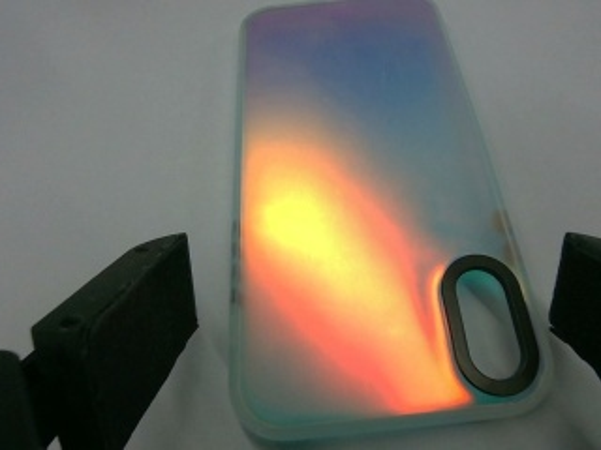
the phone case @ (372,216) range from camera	11.9 cm
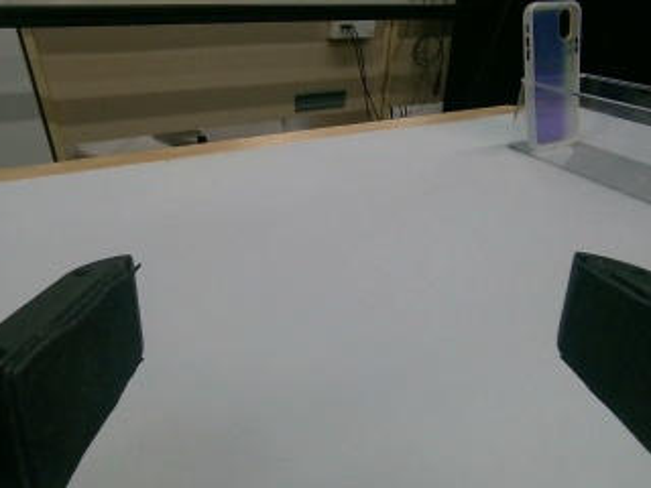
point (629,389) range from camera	8.0 cm
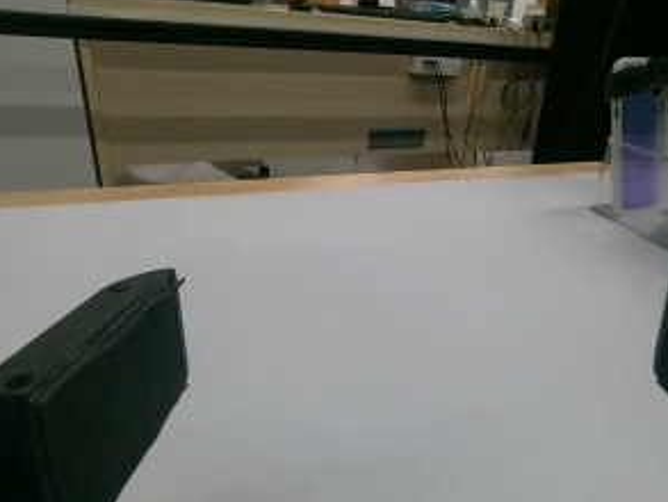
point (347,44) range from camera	115.8 cm
